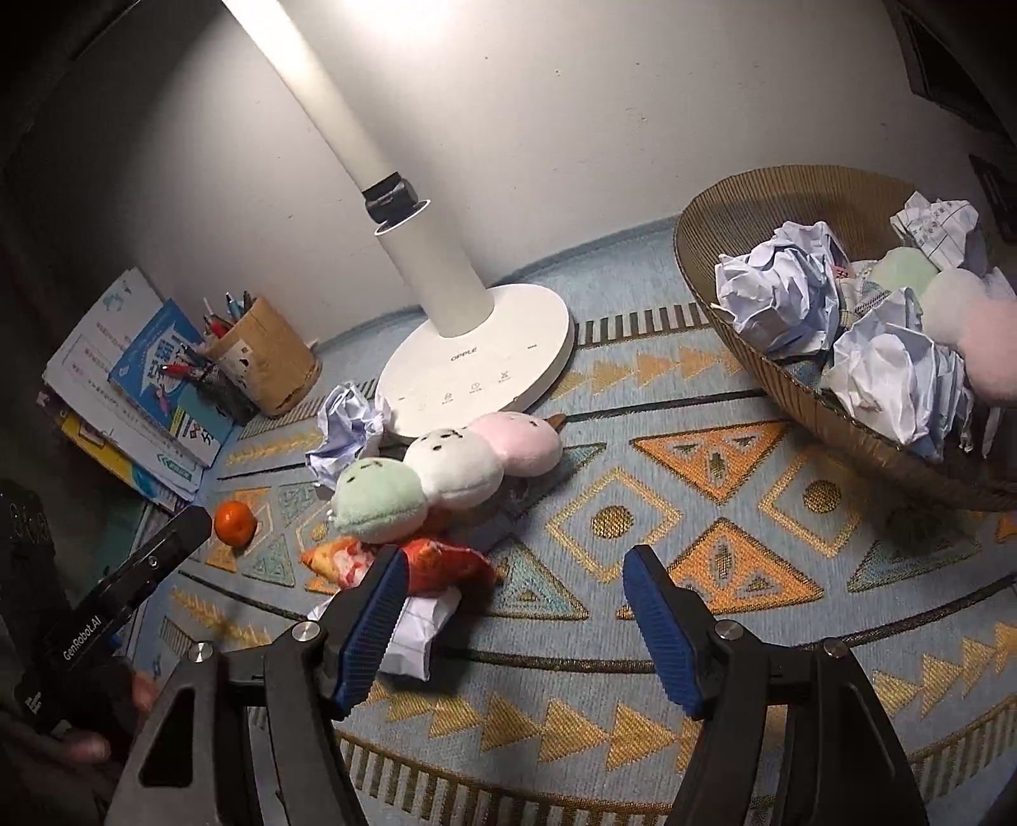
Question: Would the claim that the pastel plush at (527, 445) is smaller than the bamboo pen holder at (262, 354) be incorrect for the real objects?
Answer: no

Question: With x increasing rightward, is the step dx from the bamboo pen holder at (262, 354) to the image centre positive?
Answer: yes

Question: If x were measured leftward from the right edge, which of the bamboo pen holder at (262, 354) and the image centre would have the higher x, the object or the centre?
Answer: the object

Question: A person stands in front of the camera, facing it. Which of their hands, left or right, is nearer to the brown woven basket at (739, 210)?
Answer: left

